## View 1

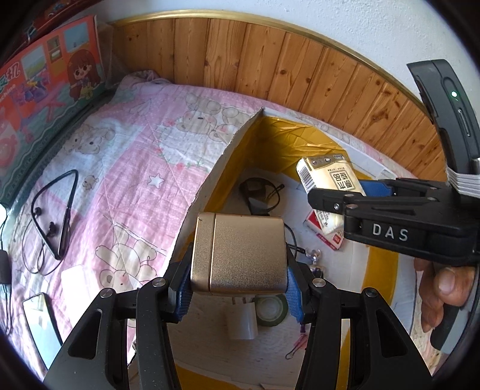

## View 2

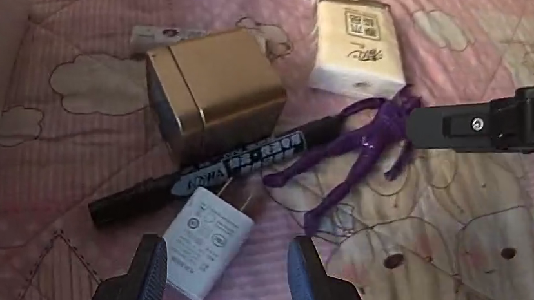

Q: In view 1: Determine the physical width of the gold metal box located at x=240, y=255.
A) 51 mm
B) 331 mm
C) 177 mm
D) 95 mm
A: A
